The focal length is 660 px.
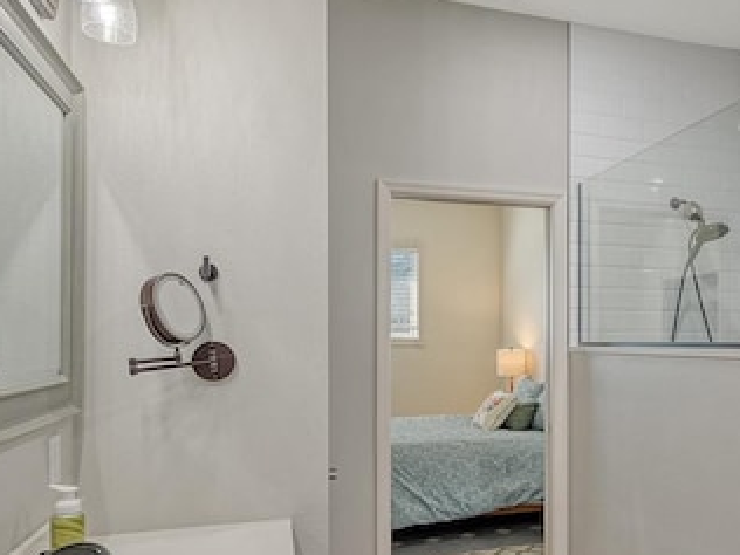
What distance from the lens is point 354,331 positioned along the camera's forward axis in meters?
3.02

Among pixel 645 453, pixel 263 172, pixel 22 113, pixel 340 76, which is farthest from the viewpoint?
pixel 340 76

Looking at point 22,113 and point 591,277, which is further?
point 591,277

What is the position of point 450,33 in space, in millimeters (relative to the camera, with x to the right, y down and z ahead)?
(407, -1150, 3204)

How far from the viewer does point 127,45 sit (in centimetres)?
194

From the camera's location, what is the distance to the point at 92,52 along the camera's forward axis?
6.67 ft

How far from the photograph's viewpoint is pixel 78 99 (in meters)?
1.97

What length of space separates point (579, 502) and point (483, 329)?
372cm

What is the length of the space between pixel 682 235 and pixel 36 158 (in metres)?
2.15

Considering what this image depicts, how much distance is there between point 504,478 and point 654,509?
6.43 ft

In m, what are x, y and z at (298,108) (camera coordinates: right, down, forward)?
(-0.19, -0.50, 2.09)

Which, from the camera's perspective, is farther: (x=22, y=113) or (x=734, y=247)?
(x=734, y=247)

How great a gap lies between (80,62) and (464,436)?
10.9ft

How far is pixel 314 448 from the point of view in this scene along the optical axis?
6.55 ft

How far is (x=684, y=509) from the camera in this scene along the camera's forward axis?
2129 millimetres

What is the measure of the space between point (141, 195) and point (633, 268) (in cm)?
199

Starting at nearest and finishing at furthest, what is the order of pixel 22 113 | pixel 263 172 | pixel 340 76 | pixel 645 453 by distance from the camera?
1. pixel 22 113
2. pixel 263 172
3. pixel 645 453
4. pixel 340 76

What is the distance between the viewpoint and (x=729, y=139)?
2.28 m

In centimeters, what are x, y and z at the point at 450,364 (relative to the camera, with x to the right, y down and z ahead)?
(85, 89, 659)

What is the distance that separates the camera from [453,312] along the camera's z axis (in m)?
6.67

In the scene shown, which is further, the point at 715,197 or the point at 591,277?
the point at 591,277

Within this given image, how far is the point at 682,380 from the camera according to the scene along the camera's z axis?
2.18 meters

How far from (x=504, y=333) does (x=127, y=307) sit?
16.7 ft
